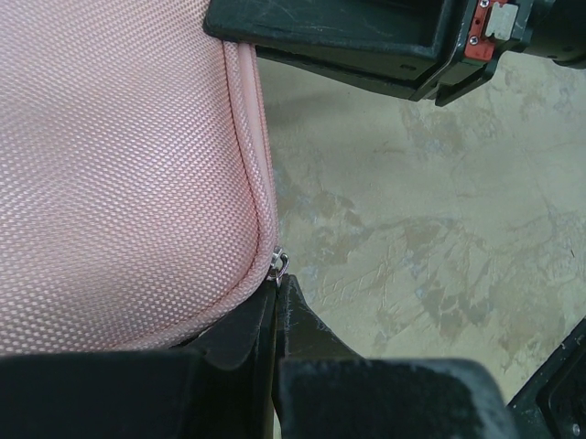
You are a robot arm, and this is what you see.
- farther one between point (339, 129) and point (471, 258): Point (471, 258).
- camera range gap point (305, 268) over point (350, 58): 4.0 inches.
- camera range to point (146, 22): 4.8 inches.
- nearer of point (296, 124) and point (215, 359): Point (215, 359).
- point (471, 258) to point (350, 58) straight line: 9.5 inches.
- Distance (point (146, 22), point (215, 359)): 4.6 inches.
